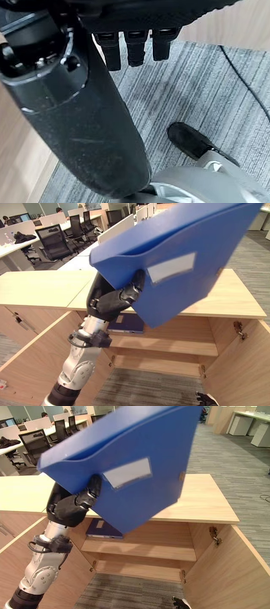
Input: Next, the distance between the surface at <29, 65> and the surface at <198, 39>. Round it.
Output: It's about 21 inches.
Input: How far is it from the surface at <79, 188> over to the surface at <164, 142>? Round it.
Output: Somewhere around 12 inches.
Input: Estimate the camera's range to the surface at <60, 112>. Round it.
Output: Roughly 3 inches from the viewpoint.
